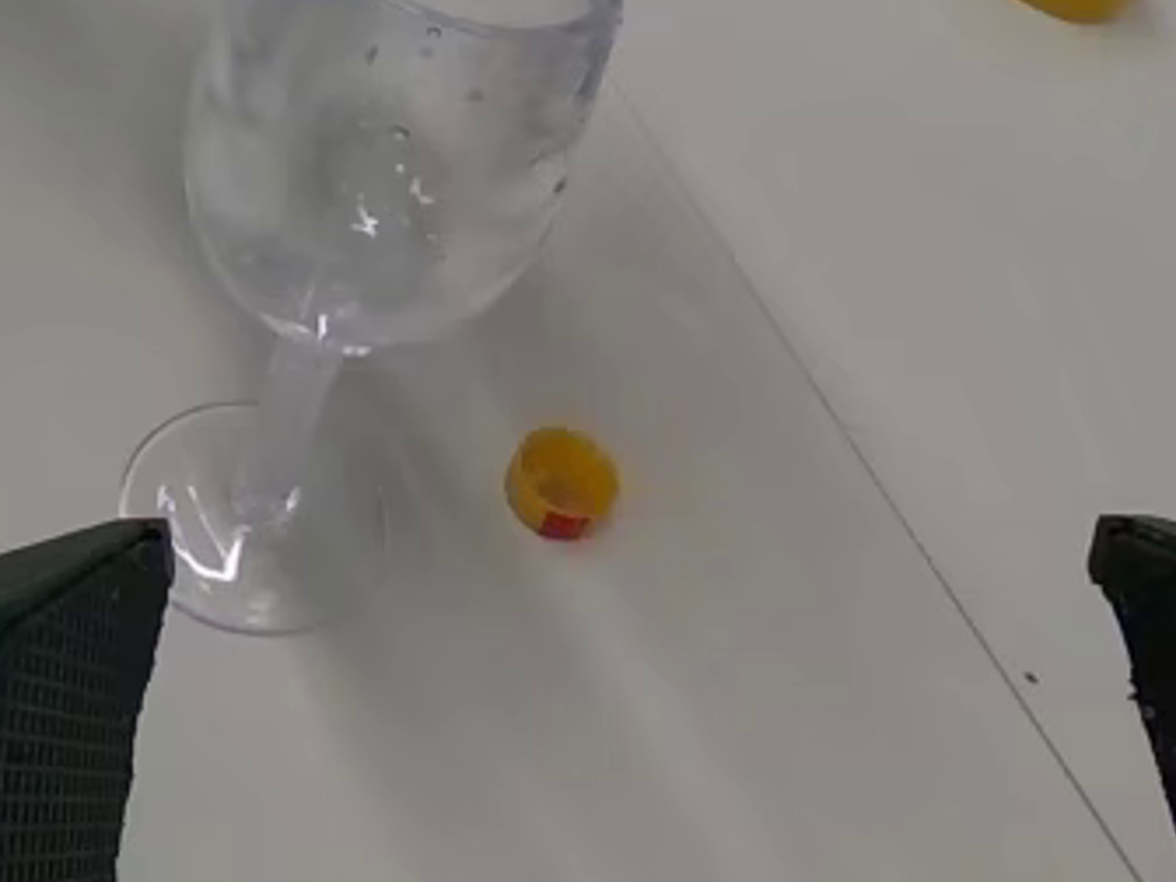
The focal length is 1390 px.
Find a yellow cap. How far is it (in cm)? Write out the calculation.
Position in the image: (565, 484)
Endpoints: (522, 445), (601, 524)
Apparent span = sqrt((601 - 522)^2 + (524 - 445)^2) = 112 px
Physical span: about 3.0 cm
Distance from the camera = focal length * physical span / apparent span = 1390 * 3.0 / 112 = 37.2 cm
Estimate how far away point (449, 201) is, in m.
0.237
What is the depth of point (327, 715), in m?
0.320
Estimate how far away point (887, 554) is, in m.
0.409
